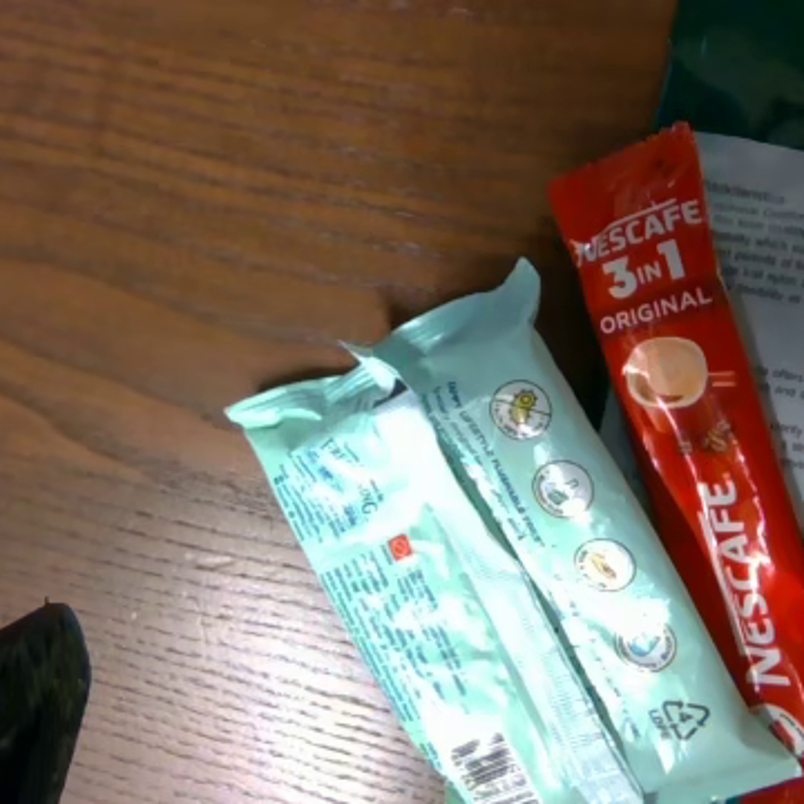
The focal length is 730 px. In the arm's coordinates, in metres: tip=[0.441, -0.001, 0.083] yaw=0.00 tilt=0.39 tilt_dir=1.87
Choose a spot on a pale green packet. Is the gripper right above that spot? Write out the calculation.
Pale green packet: pixel (423, 577)
Going straight down, the gripper lands at: (475, 540)
Error right in the picture ≈ -0.012 m
Error up in the picture ≈ -0.009 m
Picture right, in the arm's axes = (cos(yaw), sin(yaw)) = (cos(0.00), sin(0.00)) = (1.000, 0.000)
Picture up, in the arm's axes = (-sin(yaw), cos(yaw)) = (0.000, 1.000)
Move = error right * picture right + error up * picture up = -0.012 * (1.000, 0.000) + (-0.009) * (0.000, 1.000) = (-0.012, -0.009) m
Goal = tip + move = (0.441, -0.001) + (-0.012, -0.009) = (0.429, -0.010) m
Length of the move = sqrt((-0.012)^2 + (-0.009)^2) = 0.015 m
Lined up (within 0.02 m)? 0.015 < 0.02, so yes
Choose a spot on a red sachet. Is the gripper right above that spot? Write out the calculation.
Red sachet: pixel (630, 211)
Going straight down, the gripper lands at: (475, 540)
Error right in the picture ≈ 0.033 m
Error up in the picture ≈ 0.073 m
Picture right, in the arm's axes = (cos(yaw), sin(yaw)) = (cos(0.00), sin(0.00)) = (1.000, 0.000)
Picture up, in the arm's axes = (-sin(yaw), cos(yaw)) = (0.000, 1.000)
Move = error right * picture right + error up * picture up = 0.033 * (1.000, 0.000) + 0.073 * (0.000, 1.000) = (0.033, 0.073) m
Goal = tip + move = (0.441, -0.001) + (0.033, 0.073) = (0.474, 0.072) m
Length of the move = sqrt(0.033^2 + 0.073^2) = 0.080 m
Lined up (within 0.02 m)? 0.080 >= 0.02, so no
